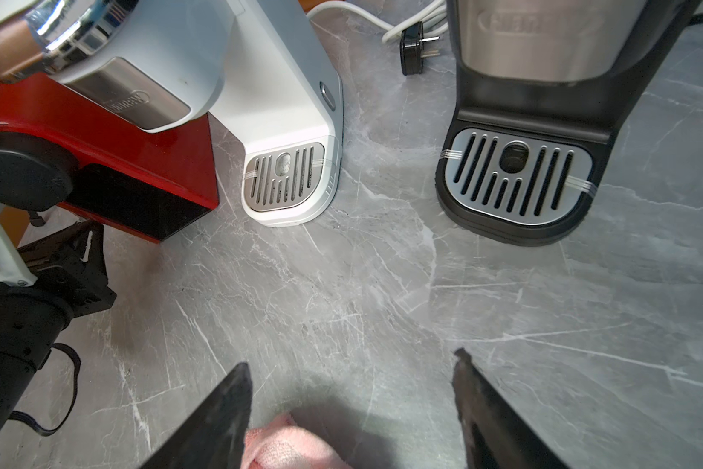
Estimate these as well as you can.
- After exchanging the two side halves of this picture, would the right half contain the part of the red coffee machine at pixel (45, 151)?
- Yes
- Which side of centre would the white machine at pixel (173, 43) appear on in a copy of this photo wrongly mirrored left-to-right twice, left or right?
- Left
